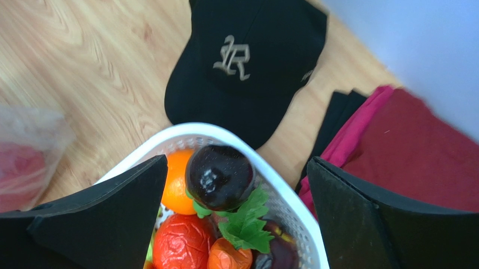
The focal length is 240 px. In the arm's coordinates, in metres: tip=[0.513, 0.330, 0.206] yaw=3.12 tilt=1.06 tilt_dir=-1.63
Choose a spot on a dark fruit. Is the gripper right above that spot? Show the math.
Dark fruit: at (218, 175)
Going straight down, the gripper lands at: (231, 166)
Error right in the image ~ -0.011 m
Error up in the image ~ -0.007 m
Image right, in the arm's axes = (cos(yaw), sin(yaw)) = (cos(3.12), sin(3.12)) = (-1.000, 0.022)
Image up, in the arm's axes = (-sin(yaw), cos(yaw)) = (-0.022, -1.000)
Move = error right * image right + error up * image up = -0.011 * (-1.000, 0.022) + (-0.007) * (-0.022, -1.000) = (0.011, 0.007) m
Goal = tip + move = (0.513, 0.330) + (0.011, 0.007) = (0.524, 0.337) m
Length of the move = sqrt(0.011**2 + 0.007**2) = 0.013 m
Lined up (within 0.02 m)? 0.013 < 0.02, so yes
